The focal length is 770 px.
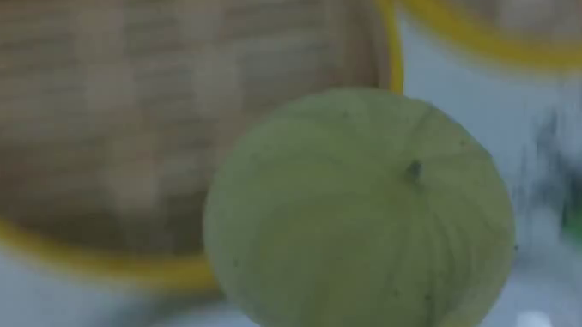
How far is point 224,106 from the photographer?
1.265ft

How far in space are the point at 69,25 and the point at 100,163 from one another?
0.071 m

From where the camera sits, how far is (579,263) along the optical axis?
39.9cm

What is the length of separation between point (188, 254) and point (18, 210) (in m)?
0.080

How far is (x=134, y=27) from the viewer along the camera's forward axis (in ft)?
1.283

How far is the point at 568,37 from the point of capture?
404 mm

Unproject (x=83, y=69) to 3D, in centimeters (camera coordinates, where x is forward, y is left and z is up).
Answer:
(38.4, 10.0, 4.5)

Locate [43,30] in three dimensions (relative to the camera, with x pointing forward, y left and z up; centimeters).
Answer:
(38.6, 12.0, 6.5)

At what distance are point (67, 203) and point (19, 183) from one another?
2.4 centimetres

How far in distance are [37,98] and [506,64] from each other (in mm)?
239

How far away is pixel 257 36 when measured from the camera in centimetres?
39.7

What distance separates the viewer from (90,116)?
37.9 centimetres

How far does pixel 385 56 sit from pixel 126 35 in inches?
5.07

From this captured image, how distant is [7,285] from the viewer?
0.365 m

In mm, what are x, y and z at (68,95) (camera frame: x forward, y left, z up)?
(380, 107, 33)

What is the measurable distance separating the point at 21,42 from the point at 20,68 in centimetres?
1.3

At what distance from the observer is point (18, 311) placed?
0.364 metres

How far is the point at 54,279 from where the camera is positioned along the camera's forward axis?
36.8 centimetres
